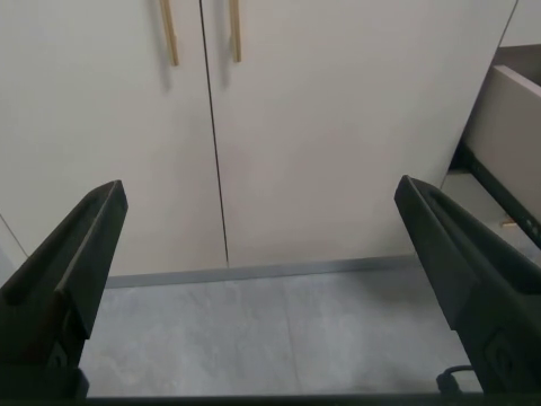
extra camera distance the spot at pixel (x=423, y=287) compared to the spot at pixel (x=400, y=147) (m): 0.25
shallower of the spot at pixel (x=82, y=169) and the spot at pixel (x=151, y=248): spot at pixel (x=82, y=169)
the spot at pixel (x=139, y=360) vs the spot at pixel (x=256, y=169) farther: spot at pixel (x=139, y=360)
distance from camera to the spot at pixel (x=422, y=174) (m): 0.68
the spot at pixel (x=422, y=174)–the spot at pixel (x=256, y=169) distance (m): 0.30
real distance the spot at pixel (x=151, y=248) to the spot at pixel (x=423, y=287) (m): 0.62
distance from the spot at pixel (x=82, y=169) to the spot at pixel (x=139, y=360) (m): 0.41
